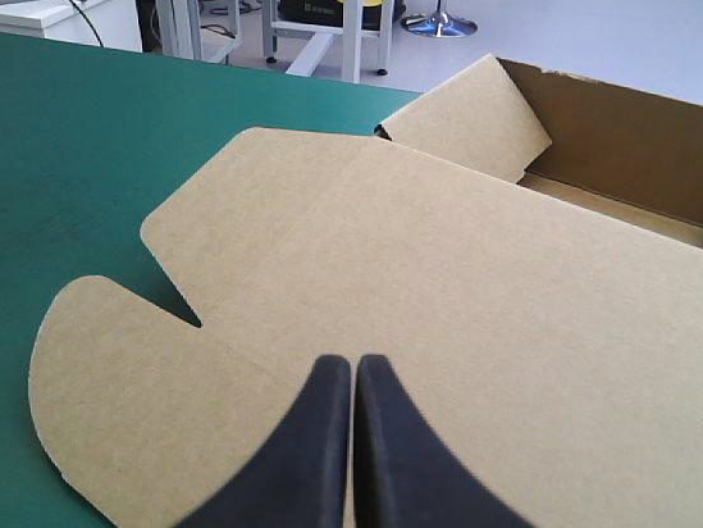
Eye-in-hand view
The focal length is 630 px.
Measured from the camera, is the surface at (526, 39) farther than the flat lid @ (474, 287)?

yes

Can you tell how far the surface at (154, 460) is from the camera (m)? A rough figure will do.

about 0.33 meters

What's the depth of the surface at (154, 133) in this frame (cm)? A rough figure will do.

about 64 centimeters

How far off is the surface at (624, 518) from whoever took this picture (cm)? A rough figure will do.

about 28 centimeters

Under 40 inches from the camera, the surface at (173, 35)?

no

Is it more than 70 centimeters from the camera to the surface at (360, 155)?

no

